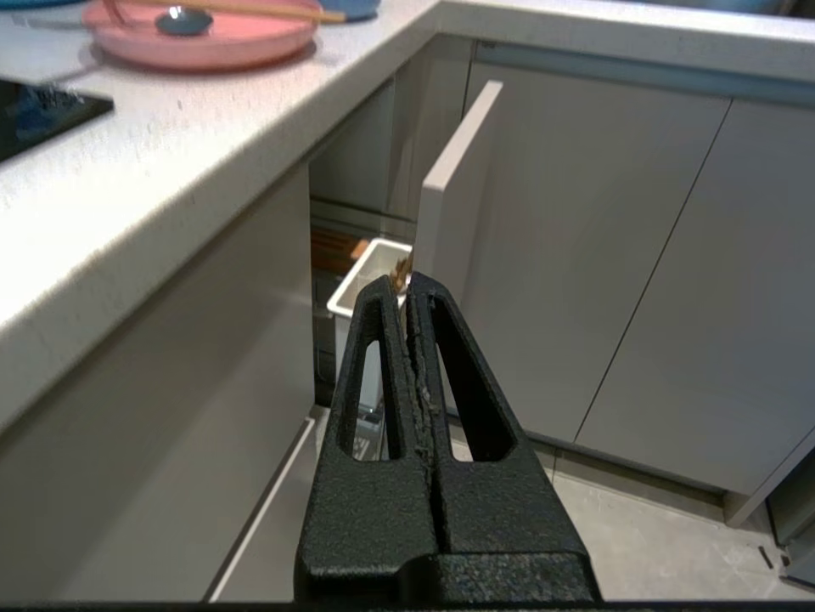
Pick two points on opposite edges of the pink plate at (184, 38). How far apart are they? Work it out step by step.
Real size ≈ 14.8 cm
Edges: (92, 29), (297, 51)
Size in pixels = √((297 - 92)² + (51 - 29)²) = 206 px
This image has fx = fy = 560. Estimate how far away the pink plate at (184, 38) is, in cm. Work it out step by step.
Distance = focal length × real size / size in pixels = 560 × 14.8 / 206 = 40.2 cm
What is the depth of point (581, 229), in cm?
80.5
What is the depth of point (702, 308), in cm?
81.1
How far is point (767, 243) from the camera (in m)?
0.72
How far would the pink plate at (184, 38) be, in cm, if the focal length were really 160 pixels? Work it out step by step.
Distance = focal length × real size / size in pixels = 160 × 14.8 / 206 = 11.5 cm
